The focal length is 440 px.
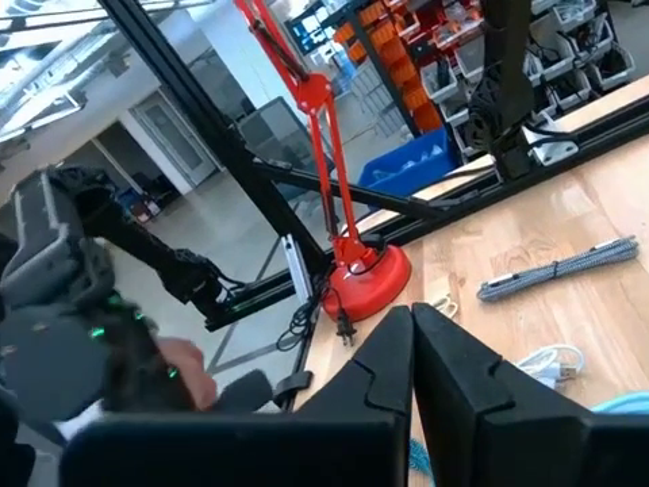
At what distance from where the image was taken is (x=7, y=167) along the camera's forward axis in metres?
5.047

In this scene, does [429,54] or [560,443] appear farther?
[429,54]

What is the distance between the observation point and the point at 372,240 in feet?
2.205

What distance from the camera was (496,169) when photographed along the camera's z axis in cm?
65.6

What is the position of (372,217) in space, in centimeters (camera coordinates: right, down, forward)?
(9.4, -5.0, 83.7)

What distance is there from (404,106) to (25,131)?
4.354 m

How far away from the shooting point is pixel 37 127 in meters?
4.982

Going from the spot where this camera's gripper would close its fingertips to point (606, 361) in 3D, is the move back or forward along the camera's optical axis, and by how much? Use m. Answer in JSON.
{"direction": "forward", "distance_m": 0.236}

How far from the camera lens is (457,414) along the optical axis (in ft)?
0.217

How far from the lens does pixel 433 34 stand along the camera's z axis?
2.173 meters

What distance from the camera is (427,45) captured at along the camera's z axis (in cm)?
225.7

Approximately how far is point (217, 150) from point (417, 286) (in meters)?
0.356

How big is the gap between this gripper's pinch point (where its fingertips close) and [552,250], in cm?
45.6

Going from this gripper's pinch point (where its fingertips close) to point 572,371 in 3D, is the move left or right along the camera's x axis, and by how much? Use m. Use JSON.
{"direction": "right", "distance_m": 0.190}

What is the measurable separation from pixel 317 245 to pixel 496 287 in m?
0.339

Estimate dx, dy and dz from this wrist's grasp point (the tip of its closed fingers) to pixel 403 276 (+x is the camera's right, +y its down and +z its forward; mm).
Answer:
(93, 28, 505)

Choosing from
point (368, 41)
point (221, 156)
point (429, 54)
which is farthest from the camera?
point (368, 41)

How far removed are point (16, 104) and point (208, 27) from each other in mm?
2204

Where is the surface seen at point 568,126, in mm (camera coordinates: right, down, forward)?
(403, -193, 685)

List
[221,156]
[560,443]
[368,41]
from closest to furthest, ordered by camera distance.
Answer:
[560,443]
[221,156]
[368,41]

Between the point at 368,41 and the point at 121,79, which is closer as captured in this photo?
the point at 368,41

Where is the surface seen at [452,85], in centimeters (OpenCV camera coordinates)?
(60.8, -74.6, 202.5)

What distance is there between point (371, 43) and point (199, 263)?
219.2cm

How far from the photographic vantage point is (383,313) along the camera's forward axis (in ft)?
1.940

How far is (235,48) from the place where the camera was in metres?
4.628

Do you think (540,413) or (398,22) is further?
(398,22)

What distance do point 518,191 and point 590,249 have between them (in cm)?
19.7
